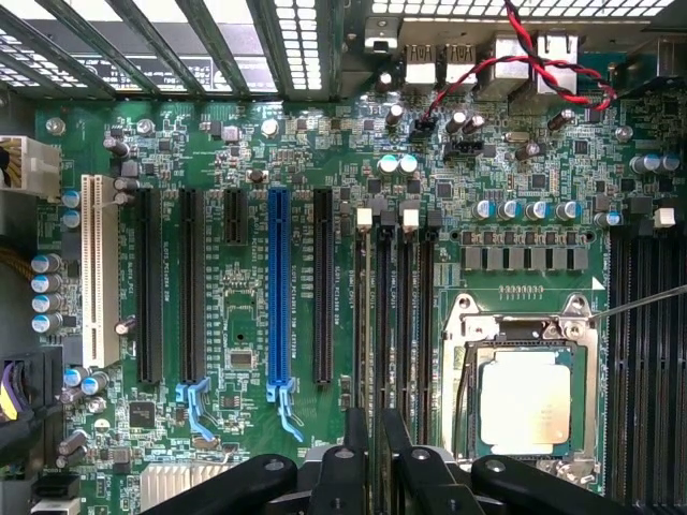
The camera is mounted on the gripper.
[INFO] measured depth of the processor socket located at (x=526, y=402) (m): 0.199
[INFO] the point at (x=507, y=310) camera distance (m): 0.205
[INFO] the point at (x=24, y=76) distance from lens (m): 0.174
